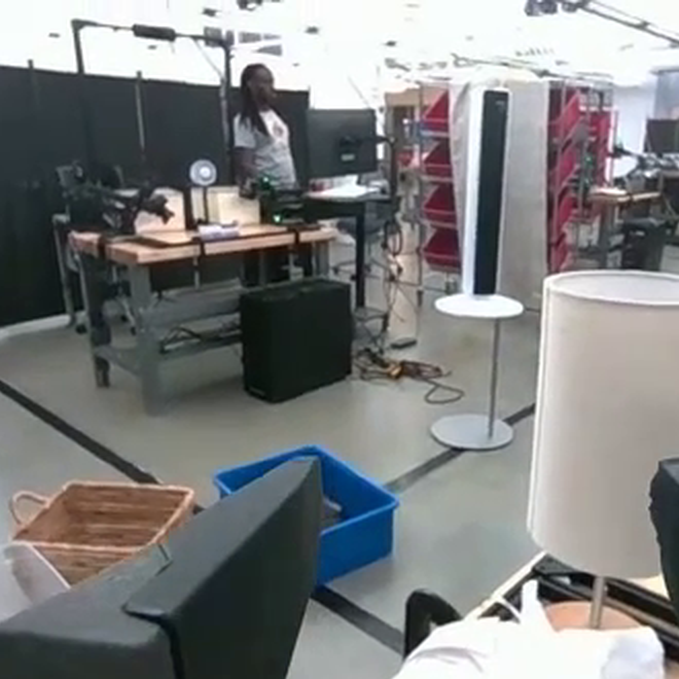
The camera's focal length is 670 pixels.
Measured left/right from the fingertips, the white cylinder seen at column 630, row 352 sits 5.6 inches to the right.
The distance between the lens and the white cylinder is 20.3 inches.
